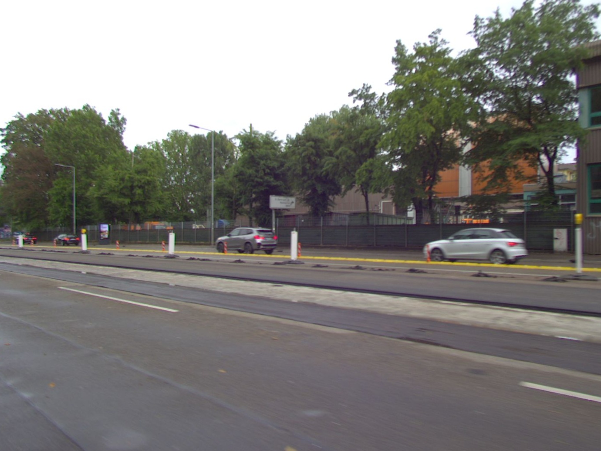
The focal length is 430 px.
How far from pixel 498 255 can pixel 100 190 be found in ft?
174

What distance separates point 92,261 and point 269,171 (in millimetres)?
18877

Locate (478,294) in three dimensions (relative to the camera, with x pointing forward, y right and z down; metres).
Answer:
(8.15, 3.39, 1.28)

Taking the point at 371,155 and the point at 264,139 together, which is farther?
the point at 264,139

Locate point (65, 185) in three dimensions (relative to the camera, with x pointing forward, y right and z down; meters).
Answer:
(66.20, -35.00, -5.73)

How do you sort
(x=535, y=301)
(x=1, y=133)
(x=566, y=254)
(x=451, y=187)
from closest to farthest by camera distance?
(x=535, y=301), (x=566, y=254), (x=451, y=187), (x=1, y=133)

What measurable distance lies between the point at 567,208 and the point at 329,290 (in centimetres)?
2006

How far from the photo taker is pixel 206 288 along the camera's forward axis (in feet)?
34.3

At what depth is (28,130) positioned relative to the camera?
7818 centimetres

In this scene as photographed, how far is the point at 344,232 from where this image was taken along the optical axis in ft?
107

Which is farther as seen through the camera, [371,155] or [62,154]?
[62,154]

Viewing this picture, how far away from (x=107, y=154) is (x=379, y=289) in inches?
2740

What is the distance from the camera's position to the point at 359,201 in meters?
56.1

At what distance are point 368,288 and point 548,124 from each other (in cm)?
1648

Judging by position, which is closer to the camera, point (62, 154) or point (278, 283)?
point (278, 283)

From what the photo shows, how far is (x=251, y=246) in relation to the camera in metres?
25.9

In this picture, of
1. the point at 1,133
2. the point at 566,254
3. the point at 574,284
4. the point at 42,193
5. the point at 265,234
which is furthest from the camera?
the point at 1,133

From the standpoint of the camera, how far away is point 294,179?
39.7 metres

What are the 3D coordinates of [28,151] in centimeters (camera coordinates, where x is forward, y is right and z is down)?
(7398, -4507, -1187)

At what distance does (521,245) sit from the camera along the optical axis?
15.7m

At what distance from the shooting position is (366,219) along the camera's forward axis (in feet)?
112

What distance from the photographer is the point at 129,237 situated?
185ft

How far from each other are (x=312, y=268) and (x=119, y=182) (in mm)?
46039
